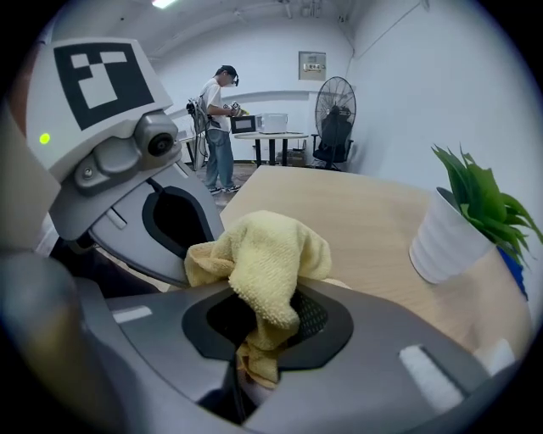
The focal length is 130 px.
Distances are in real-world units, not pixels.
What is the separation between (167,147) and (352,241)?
8.59 inches

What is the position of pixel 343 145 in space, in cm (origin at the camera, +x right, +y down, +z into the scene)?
(109.9, -107.0, 170.8)

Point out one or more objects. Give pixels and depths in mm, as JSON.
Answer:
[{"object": "cloth", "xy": [266, 255], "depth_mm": 75}, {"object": "fan", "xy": [335, 110], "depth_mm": 1206}, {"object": "person", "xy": [219, 128], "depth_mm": 1303}]

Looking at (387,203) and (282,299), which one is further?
(387,203)

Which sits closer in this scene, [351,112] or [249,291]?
[249,291]

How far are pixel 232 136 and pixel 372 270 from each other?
3.128 meters

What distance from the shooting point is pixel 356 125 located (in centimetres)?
157.0

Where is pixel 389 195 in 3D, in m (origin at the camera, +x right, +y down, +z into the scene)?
(0.301, -0.048, 0.262)

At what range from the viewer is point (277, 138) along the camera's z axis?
1.273 m

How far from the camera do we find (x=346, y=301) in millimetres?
57

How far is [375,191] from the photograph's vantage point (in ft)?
0.893

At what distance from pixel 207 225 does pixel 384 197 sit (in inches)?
14.27

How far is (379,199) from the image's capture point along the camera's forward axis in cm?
24.4

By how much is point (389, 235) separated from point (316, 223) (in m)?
0.124

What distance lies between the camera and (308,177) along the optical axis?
325 mm

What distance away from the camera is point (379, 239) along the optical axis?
15.8 cm

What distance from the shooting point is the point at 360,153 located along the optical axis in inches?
60.86

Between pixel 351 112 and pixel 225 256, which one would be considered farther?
pixel 351 112
